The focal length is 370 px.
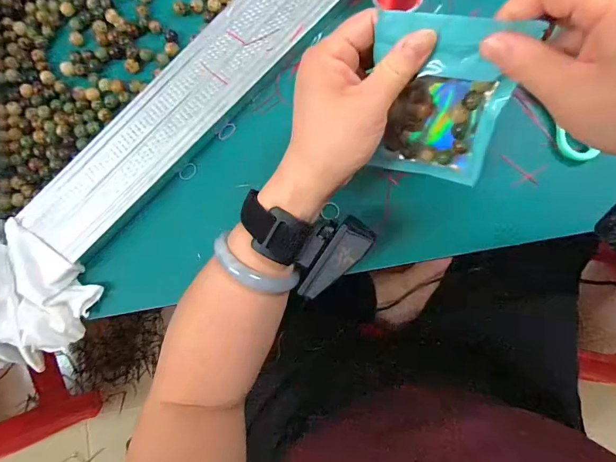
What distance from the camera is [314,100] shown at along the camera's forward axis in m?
0.230

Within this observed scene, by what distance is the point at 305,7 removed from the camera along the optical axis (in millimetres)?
331

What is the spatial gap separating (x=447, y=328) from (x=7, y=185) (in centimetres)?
55.1

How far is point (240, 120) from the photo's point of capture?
13.51 inches

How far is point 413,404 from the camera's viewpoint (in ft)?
1.716

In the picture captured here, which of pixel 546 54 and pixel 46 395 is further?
pixel 46 395

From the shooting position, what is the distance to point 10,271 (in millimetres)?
317

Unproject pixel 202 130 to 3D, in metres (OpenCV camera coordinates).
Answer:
(-0.095, -0.089, 0.325)

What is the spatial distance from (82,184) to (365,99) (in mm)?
260

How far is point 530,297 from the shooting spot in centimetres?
50.5

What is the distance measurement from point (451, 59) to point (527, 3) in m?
0.042

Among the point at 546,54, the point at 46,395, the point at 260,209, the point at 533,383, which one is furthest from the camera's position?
the point at 46,395

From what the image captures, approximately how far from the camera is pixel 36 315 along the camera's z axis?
12.30 inches

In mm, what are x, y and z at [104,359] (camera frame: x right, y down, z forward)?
(-672, 425, 1190)

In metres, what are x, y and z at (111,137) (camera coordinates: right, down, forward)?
(-0.179, -0.085, 0.329)

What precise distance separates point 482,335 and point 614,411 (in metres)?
0.447

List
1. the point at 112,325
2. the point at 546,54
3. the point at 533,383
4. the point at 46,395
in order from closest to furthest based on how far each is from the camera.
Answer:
the point at 546,54
the point at 533,383
the point at 46,395
the point at 112,325

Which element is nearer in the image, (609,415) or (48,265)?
(48,265)

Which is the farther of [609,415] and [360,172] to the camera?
[609,415]

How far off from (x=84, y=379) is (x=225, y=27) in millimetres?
1212

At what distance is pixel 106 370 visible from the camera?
120.6 cm

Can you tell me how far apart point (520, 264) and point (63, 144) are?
1.819ft

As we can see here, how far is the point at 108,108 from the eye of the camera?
1.124 feet
